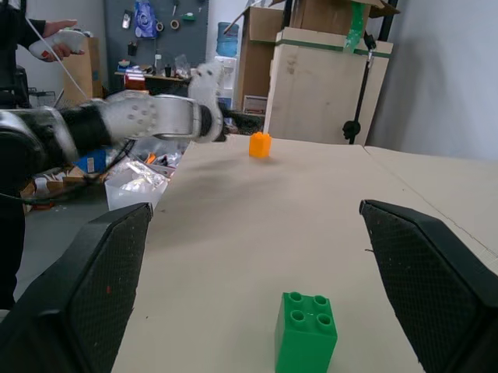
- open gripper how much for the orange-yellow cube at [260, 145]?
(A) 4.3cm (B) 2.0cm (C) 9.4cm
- A
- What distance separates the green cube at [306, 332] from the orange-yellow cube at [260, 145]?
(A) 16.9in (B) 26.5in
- A
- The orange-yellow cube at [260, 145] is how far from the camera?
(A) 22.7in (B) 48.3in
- A
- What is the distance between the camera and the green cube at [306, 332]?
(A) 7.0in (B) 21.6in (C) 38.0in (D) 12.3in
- A
